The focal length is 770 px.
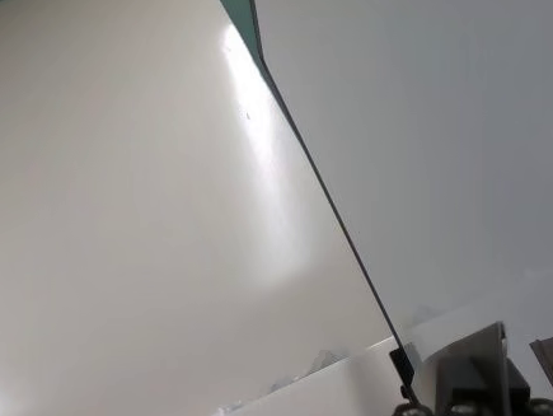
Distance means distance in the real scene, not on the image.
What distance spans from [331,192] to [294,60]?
17.5 cm

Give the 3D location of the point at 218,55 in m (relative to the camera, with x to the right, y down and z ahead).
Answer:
(-0.118, -0.307, 1.578)

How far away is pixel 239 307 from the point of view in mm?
1319

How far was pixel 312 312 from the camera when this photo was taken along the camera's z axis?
1289 mm

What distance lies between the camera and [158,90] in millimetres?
1567

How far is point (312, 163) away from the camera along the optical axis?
943 millimetres

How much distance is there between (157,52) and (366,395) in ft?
2.94

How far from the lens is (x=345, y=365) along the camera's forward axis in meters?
1.06

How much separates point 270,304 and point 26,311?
1.489ft

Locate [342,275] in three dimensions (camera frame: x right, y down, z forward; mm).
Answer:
(113, 115, 1309)

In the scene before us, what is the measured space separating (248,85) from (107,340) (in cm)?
56.2

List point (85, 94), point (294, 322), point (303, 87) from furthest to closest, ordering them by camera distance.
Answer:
point (85, 94) → point (294, 322) → point (303, 87)

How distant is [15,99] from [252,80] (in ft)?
1.65

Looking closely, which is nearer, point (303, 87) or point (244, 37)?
point (303, 87)

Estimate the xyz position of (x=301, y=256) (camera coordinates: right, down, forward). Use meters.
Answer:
(0.045, 0.084, 1.341)

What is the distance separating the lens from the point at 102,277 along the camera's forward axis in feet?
4.59

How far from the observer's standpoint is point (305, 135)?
3.008ft

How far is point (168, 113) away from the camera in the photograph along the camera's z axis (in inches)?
60.52

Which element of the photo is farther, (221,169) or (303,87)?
(221,169)

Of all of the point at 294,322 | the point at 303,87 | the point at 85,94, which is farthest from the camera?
the point at 85,94

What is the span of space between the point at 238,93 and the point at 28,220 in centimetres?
47.4

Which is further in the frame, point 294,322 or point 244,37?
point 244,37

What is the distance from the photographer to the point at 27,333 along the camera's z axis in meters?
1.38
